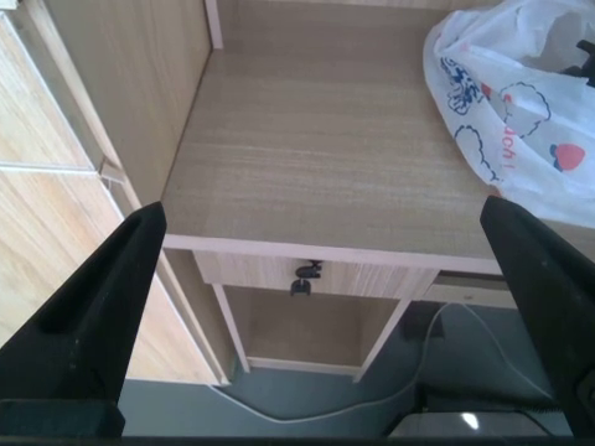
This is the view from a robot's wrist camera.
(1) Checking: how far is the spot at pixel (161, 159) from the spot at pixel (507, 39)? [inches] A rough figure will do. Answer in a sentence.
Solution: In the real scene, the spot at pixel (161, 159) and the spot at pixel (507, 39) are separated by 18in, point to point.
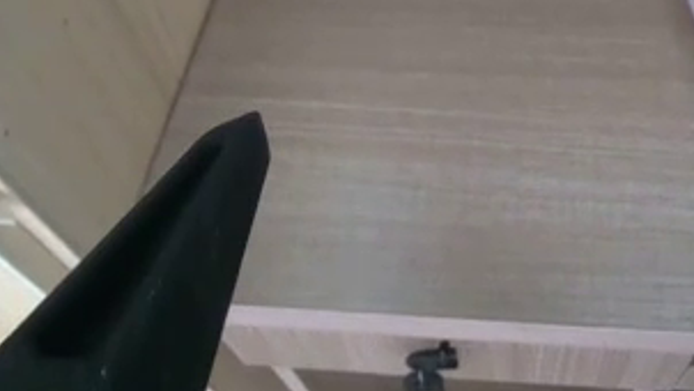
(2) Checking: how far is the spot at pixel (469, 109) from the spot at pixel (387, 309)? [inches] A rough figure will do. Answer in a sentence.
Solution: In the real scene, the spot at pixel (469, 109) and the spot at pixel (387, 309) are separated by 5in, point to point.
